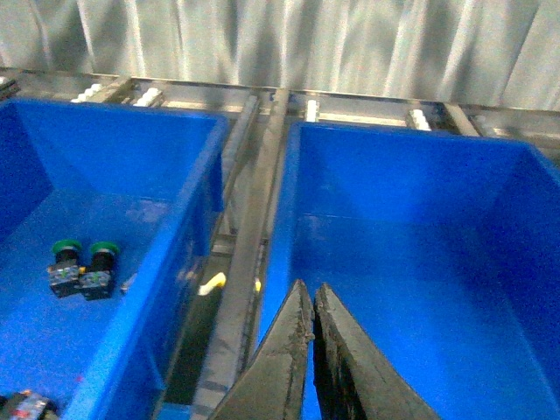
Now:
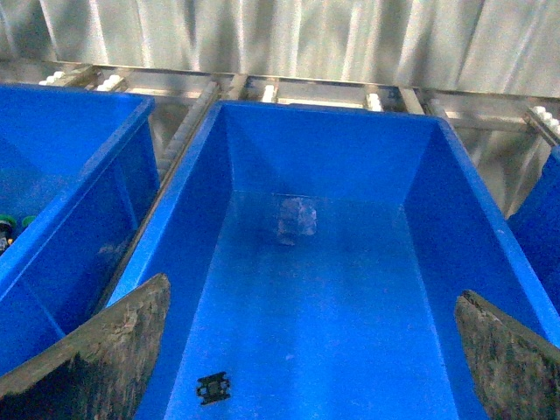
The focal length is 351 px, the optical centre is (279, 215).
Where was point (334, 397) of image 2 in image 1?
out of view
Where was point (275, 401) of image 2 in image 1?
out of view
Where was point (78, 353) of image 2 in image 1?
on the gripper
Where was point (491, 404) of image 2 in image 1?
on the gripper
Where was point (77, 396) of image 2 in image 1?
on the gripper
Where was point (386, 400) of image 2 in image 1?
out of view
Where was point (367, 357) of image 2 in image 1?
hidden
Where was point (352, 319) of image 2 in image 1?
hidden
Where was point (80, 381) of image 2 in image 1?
on the gripper
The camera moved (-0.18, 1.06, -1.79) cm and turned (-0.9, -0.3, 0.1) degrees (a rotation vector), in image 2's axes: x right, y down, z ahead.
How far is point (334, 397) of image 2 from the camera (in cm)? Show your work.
Match in image 1: out of view, so can't triangulate
Depth ~ 38.2 cm
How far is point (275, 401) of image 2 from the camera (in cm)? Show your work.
Match in image 1: out of view, so can't triangulate
Depth ~ 37.6 cm
